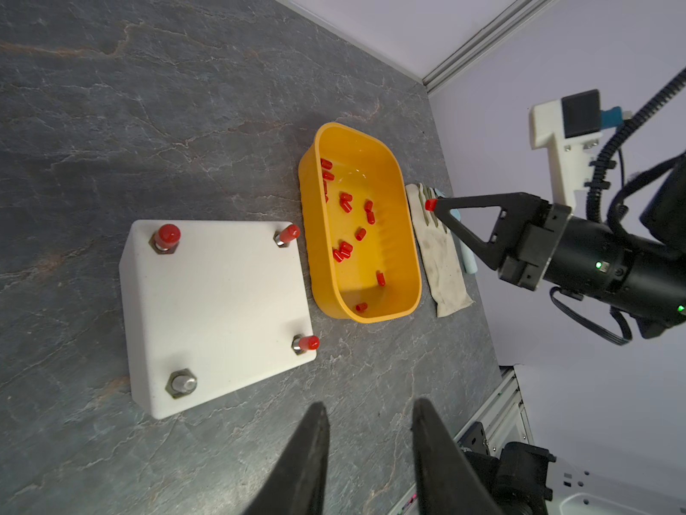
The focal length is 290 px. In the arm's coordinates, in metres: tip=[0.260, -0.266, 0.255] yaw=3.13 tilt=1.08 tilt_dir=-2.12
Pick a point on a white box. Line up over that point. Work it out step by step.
White box: pixel (217, 304)
Going straight down, the gripper lands at: (223, 401)
Gap right in the image ≈ -0.016 m
Gap up in the image ≈ 0.054 m
Image right, in the arm's axes = (cos(yaw), sin(yaw)) = (cos(3.13), sin(3.13)) = (-1.000, 0.012)
Image up, in the arm's axes = (-sin(yaw), cos(yaw)) = (-0.012, -1.000)
Move = gap right × image right + gap up × image up = -0.016 × (-1.000, 0.012) + 0.054 × (-0.012, -1.000) = (0.015, -0.054) m
Goal = tip + move = (0.260, -0.266) + (0.015, -0.054) = (0.275, -0.320) m
Distance to move = √(0.015² + (-0.054)²) = 0.056 m
Already lined up (within 0.02 m)? 0.056 ≥ 0.02, so no
